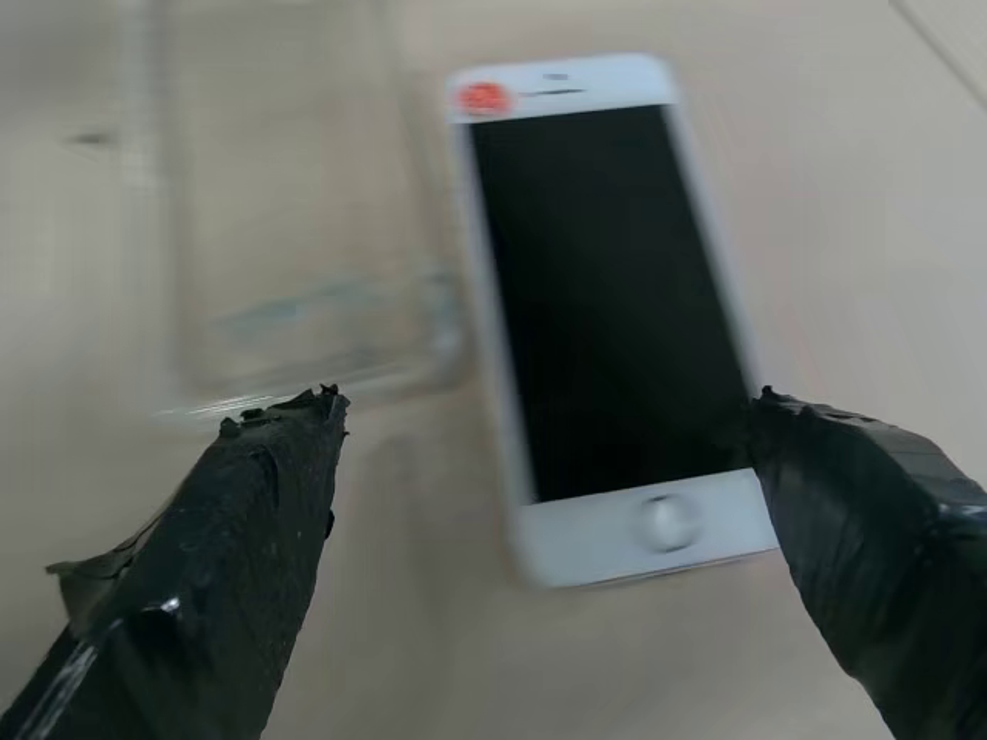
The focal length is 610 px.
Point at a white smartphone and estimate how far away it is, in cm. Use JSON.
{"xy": [552, 137], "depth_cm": 13.8}
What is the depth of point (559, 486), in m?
0.11
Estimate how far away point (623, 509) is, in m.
0.11
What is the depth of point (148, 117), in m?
0.14
